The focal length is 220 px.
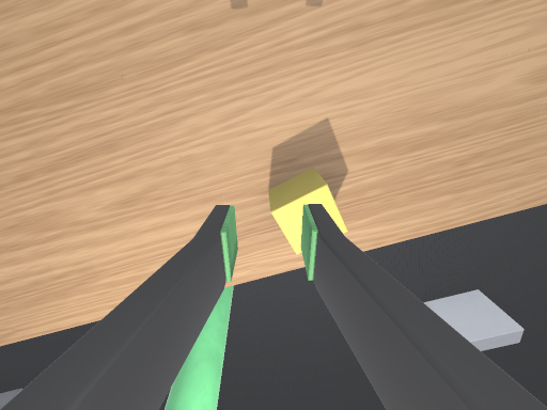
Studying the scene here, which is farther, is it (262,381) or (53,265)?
(262,381)

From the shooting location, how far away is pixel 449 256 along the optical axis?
139.2 centimetres

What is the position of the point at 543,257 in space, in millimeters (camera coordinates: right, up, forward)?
(1760, -345, 1443)

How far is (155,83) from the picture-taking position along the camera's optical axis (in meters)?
0.174

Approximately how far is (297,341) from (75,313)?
170.2 centimetres

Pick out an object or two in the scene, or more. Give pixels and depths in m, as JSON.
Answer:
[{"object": "block", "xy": [293, 201], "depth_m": 0.171}]

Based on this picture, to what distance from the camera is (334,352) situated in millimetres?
1749

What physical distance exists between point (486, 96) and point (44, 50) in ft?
1.159

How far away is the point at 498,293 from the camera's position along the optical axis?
1563mm

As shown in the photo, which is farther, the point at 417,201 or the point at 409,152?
the point at 417,201

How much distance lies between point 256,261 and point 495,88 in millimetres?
273

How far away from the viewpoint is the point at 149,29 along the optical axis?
0.522 ft

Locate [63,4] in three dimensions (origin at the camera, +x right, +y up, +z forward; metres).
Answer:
(-0.143, 0.137, 0.151)

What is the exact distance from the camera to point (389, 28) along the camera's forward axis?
6.58 inches

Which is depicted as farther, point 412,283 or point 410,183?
point 412,283

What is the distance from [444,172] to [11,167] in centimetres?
40.1

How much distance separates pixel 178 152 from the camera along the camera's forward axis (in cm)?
19.7

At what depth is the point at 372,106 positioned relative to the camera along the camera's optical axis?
0.190m
